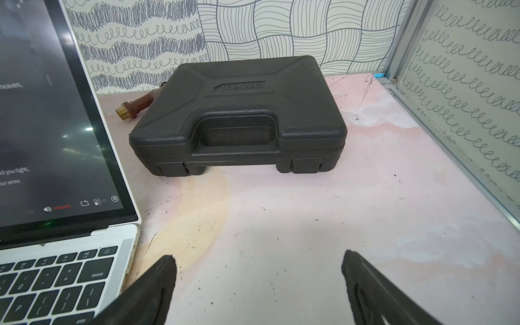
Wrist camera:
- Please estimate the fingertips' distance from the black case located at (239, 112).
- 15.4 centimeters
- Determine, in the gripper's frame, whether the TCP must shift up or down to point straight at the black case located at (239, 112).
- up
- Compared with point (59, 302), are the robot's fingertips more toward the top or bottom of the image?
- top
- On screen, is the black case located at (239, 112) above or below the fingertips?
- above
